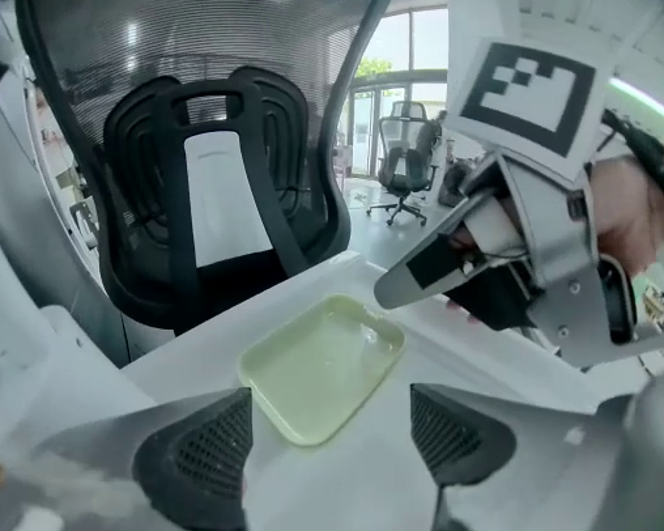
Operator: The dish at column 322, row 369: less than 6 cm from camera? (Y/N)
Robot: N
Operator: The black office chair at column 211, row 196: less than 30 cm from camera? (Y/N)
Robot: Y
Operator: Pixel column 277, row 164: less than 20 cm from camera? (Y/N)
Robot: N
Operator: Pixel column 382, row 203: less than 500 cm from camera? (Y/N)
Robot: Y
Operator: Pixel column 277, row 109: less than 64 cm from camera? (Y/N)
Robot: Y
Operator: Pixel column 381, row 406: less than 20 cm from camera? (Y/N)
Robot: Y
